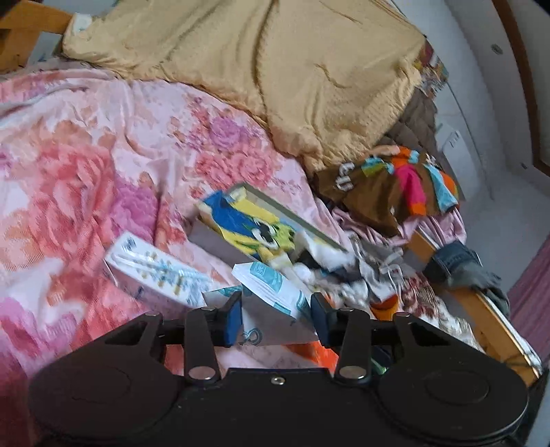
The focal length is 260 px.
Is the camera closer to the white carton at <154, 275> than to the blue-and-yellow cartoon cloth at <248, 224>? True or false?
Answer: True
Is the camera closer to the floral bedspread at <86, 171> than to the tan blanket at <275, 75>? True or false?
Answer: True
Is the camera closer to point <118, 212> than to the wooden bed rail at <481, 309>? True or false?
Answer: True
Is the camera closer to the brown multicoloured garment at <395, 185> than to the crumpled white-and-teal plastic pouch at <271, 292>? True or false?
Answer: False
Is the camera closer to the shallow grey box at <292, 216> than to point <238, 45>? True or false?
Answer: True
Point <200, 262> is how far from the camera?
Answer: Point <200, 262> sits about 291 millimeters away.
